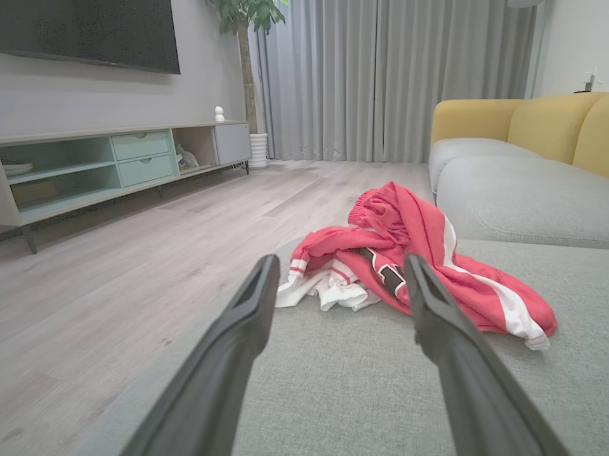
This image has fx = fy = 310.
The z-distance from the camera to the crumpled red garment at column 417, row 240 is 30 centimeters.
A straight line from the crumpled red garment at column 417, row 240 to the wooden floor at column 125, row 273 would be 131 centimeters long.
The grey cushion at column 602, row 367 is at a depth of 20 centimeters.
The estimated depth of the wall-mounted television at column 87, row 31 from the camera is 191 centimeters.
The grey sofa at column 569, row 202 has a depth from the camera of 65 centimeters.
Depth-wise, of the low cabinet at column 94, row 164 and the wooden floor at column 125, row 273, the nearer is the wooden floor.
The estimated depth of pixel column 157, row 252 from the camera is 149 centimeters.
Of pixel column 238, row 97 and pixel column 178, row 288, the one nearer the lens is pixel column 178, row 288.
